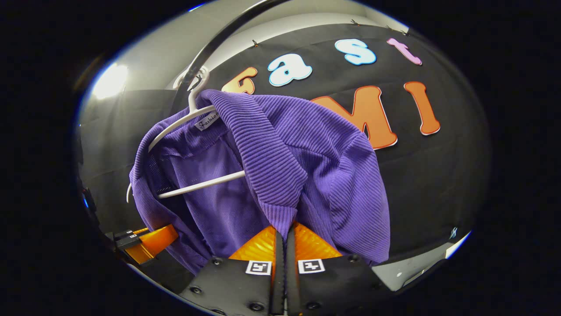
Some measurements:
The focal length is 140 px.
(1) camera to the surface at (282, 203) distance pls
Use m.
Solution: 0.129 m
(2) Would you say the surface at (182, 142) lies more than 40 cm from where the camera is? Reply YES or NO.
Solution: NO
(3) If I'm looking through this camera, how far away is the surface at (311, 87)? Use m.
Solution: 0.582 m
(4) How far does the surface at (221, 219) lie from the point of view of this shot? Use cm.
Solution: 19.2 cm
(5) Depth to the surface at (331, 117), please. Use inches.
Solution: 6.4 in
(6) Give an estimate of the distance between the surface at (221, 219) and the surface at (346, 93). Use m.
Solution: 0.693 m
